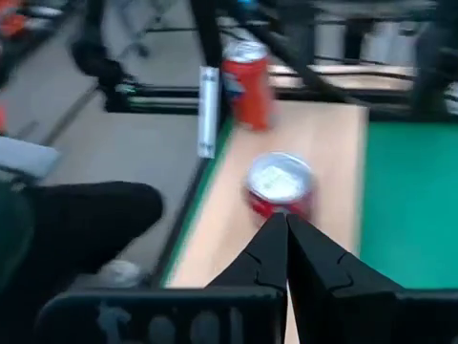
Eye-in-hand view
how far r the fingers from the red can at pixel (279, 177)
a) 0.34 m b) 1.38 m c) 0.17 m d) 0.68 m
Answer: c) 0.17 m
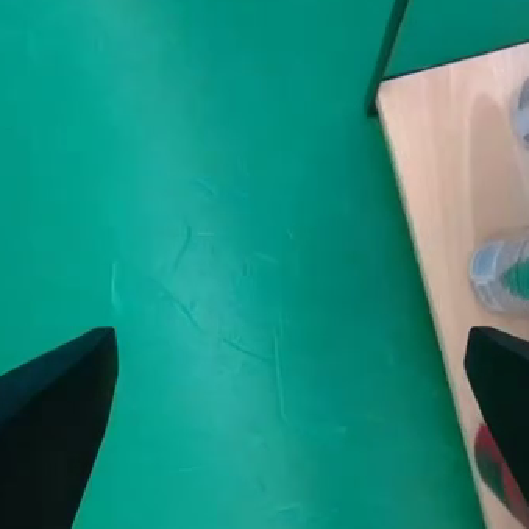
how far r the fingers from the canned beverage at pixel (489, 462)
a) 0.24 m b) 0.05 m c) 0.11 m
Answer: a) 0.24 m
